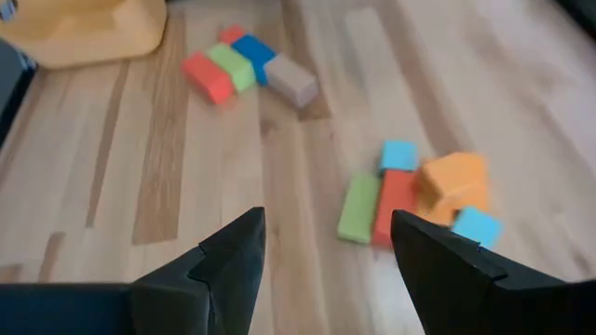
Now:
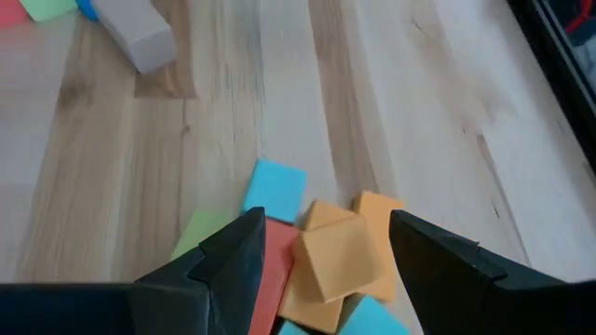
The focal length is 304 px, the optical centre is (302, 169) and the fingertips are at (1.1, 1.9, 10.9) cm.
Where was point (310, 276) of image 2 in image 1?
[432, 192]
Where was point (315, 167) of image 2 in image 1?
[416, 141]
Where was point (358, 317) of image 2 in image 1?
[465, 217]
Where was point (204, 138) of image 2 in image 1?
[343, 137]
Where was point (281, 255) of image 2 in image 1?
[409, 186]
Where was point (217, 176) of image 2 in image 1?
[356, 157]
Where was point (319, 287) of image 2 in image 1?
[440, 192]
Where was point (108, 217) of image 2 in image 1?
[301, 188]
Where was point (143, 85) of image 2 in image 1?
[301, 115]
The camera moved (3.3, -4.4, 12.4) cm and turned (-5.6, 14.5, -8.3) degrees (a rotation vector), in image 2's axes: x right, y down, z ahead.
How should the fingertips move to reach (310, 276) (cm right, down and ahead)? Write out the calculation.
Match in image 1: (432, 192)
Lens distortion: small
With the camera's turn undone = (432, 192) rotated by (5.6, -14.5, 8.3) degrees = (346, 173)
Disparity in y = 173 − 276 = -103 px
Pixels from centre = 173 − 169 = 4 px
Depth = (focal length × move down − pixels from centre × move ahead) / disparity = (304 × (-4.4) − 4 × 12.4) / (-103) = (-1337.6 − 49.6) / (-103) = -1387.2 / (-103) = 13.5 cm
Right of the camera = (x − centre x) × depth / focal length = (310 − 302) × 13.5 / 304 = 0.4 cm
Down from the camera = (y − centre y) × depth / focal length = (276 − 169) × 13.5 / 304 = 4.8 cm
From the fingertips = (right, down, depth) − fingertips = (0.4, 4.8, 13.5) − (1.1, 1.9, 10.9) = (-0.7, 2.9, 2.6) cm
If I closed now, would that point be between the fingertips? no
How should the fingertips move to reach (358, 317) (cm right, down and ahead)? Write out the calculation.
Match in image 1: (465, 217)
Lens distortion: small
With the camera's turn undone = (465, 217) rotated by (5.6, -14.5, 8.3) degrees = (369, 199)
Disparity in y = 199 − 317 = -118 px
Pixels from centre = 199 − 169 = 30 px
Depth = (focal length × move down − pixels from centre × move ahead) / disparity = (304 × (-4.4) − 30 × 12.4) / (-118) = (-1337.6 − 372) / (-118) = -1709.6 / (-118) = 14.5 cm
Right of the camera = (x − centre x) × depth / focal length = (358 − 302) × 14.5 / 304 = 2.7 cm
Down from the camera = (y − centre y) × depth / focal length = (317 − 169) × 14.5 / 304 = 7.1 cm
From the fingertips = (right, down, depth) − fingertips = (2.7, 7.1, 14.5) − (1.1, 1.9, 10.9) = (1.6, 5.2, 3.6) cm
If I closed now, would that point be between the fingertips? no
